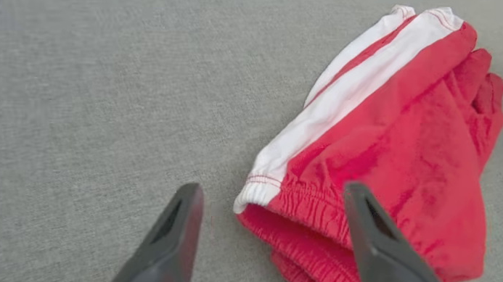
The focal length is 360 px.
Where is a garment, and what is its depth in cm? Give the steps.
Pixel: (398, 138)
Opposite edges: (318, 78), (478, 277)
Apparent span = √((478 - 318)² + (277 - 78)²) = 255 px
True span ≈ 17.5 cm
Distance from the camera = focal length × true span / apparent span = 360 × 17.5 / 255 = 24.7 cm
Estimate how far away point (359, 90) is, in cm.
25.7
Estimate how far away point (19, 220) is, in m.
0.168
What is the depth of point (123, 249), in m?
0.178
